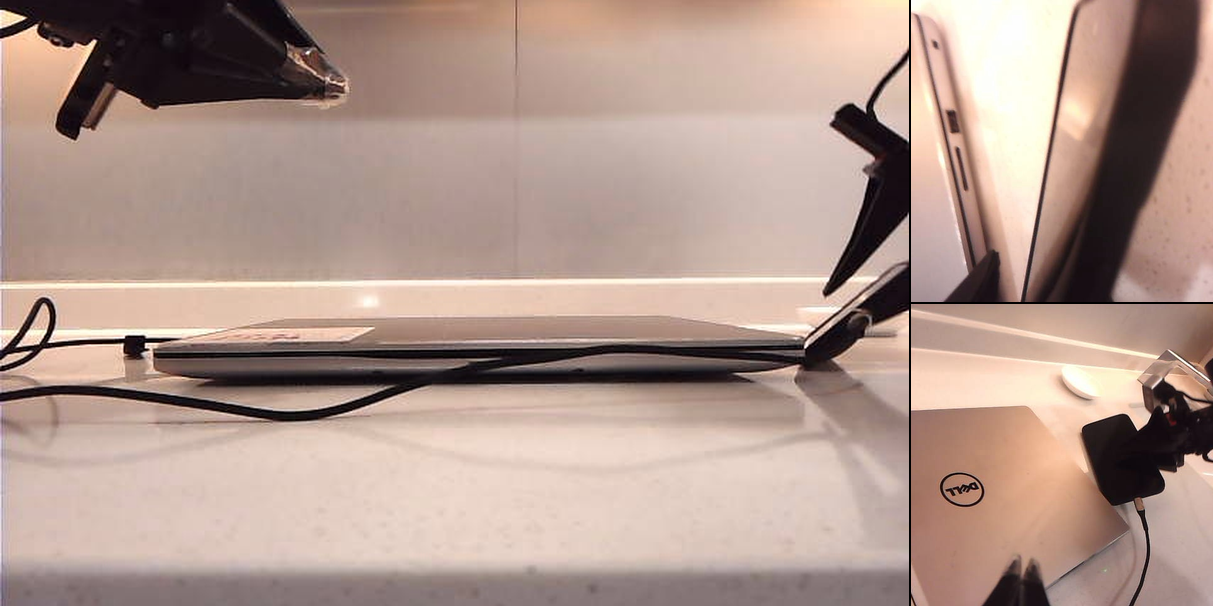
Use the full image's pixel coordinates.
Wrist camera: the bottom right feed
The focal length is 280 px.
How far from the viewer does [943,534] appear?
226 mm

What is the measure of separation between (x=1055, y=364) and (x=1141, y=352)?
0.362 m

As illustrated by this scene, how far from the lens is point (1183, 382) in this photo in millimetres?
1066

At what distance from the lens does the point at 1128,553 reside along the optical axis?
0.337 meters

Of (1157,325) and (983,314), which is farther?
(1157,325)

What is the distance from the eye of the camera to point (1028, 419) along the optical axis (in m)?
0.399

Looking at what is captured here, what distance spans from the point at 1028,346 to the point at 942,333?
0.174 m

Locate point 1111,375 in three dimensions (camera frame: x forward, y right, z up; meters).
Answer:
(0.772, 0.133, 0.213)

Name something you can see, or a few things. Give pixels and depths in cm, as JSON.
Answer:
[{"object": "laptop", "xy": [971, 505], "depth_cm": 25.7}, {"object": "small white dish", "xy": [1081, 382], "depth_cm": 62.1}]

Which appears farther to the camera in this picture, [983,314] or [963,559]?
[983,314]

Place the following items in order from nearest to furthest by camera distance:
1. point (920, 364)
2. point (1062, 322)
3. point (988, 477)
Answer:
1. point (988, 477)
2. point (920, 364)
3. point (1062, 322)

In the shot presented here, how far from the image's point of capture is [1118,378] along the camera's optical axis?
0.779 m

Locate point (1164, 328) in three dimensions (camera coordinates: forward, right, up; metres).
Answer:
(0.857, 0.300, 0.371)

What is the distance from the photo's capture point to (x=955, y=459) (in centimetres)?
28.6

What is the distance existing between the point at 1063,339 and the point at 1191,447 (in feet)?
1.277

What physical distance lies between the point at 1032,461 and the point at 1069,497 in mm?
61

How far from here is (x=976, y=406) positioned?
1.313 ft

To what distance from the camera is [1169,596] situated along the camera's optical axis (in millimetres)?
320
